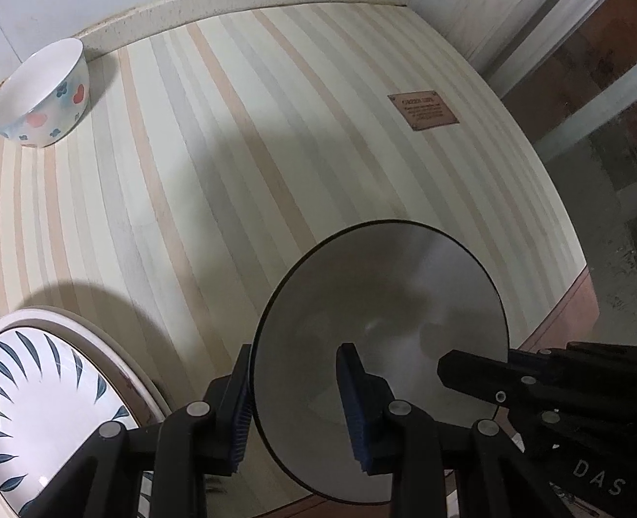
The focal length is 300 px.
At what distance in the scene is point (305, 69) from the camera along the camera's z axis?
28.3 cm

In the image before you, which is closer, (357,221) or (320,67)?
(357,221)

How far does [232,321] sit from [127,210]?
131mm

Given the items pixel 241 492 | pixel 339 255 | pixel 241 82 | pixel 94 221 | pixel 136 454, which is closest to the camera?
pixel 136 454

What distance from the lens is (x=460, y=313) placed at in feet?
0.48

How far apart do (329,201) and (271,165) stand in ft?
0.19

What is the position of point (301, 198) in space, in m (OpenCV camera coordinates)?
(-0.014, -0.050, 0.242)

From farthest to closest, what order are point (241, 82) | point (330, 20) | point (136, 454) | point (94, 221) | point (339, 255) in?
1. point (330, 20)
2. point (241, 82)
3. point (94, 221)
4. point (339, 255)
5. point (136, 454)

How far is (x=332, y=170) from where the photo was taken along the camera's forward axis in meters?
0.25

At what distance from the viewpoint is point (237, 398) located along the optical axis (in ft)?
0.26

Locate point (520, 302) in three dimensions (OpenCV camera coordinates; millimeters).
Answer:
(211, 42, 259)

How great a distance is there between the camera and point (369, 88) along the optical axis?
29.0cm

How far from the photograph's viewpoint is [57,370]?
140mm

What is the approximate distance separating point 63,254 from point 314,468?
257 millimetres

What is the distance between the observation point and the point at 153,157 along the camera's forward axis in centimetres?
22.9

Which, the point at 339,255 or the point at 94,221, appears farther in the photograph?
the point at 94,221

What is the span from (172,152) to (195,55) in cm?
14.5

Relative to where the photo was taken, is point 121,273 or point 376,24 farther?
point 376,24

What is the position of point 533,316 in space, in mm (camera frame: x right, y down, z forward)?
(232, 57, 259)

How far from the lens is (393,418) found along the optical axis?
0.07 m

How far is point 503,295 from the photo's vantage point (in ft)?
0.84

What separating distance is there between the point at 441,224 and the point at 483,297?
132mm

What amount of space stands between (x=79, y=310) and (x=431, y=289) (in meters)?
0.26
